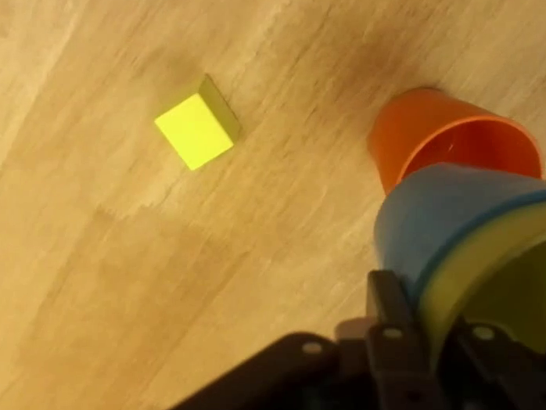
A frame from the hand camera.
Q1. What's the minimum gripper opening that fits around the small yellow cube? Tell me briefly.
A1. Probably around 3.8 centimeters.

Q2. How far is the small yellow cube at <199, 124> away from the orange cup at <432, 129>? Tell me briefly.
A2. Close to 11.9 centimeters.

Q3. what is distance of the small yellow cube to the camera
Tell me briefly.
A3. 29.9 centimeters, roughly.

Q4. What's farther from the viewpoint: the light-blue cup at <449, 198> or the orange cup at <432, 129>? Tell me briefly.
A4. Farther: the orange cup

